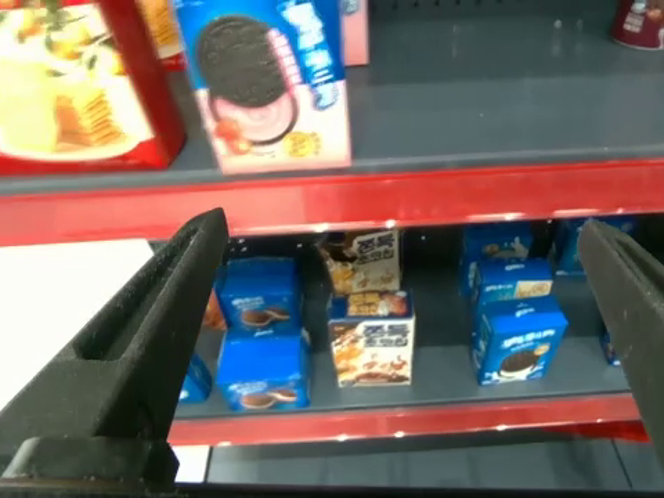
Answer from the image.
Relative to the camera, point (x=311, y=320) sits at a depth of 70.9 centimeters.
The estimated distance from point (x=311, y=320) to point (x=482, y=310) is 26.4 centimeters.
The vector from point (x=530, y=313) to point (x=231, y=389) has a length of 39.4 centimeters.
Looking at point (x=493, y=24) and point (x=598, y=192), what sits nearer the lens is point (x=598, y=192).
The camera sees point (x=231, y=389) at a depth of 59.0 centimeters.
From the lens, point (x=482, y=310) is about 58.0 centimeters away.
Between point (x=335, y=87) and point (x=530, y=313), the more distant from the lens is point (x=530, y=313).
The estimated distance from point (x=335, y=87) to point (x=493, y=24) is 28.2 centimeters.
